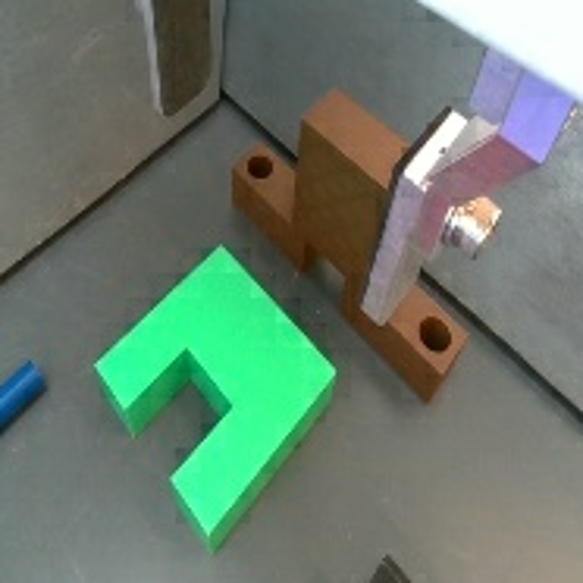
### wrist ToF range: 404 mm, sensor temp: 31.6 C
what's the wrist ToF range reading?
The wrist ToF range reads 404 mm.

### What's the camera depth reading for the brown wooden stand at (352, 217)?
about 28.7 cm

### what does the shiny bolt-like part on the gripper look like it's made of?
It looks like metal.

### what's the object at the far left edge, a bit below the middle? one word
Cylinder

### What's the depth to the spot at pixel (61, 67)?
about 33.7 cm

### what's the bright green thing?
It's a chunky U-shaped block.

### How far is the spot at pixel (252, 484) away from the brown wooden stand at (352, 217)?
about 12.5 cm

